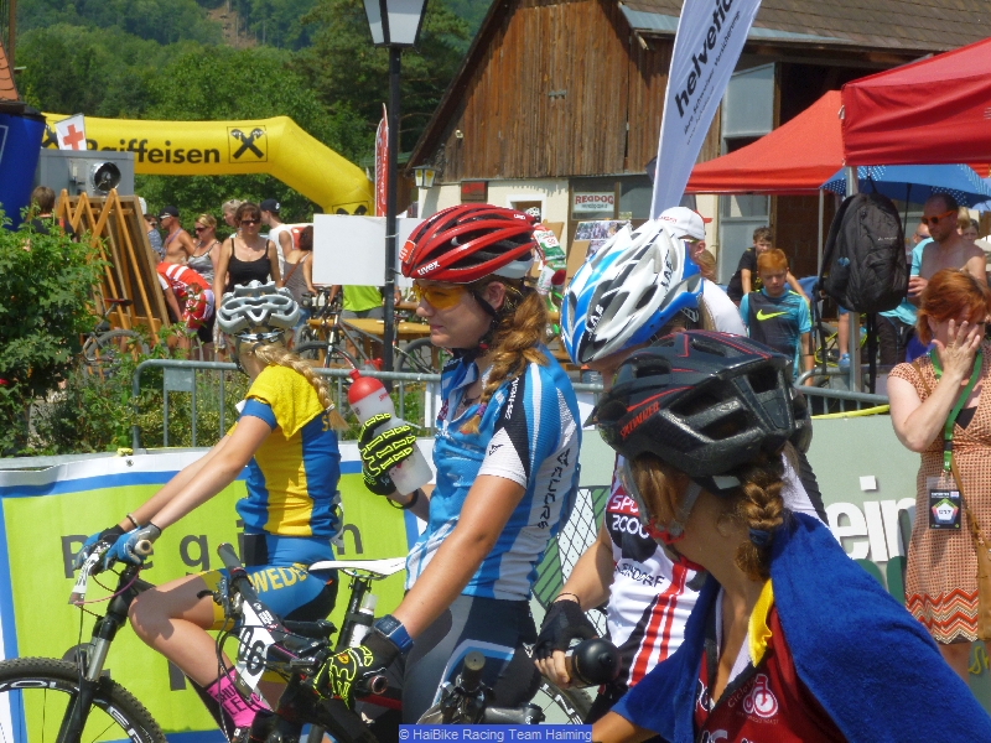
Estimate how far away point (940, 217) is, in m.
12.976
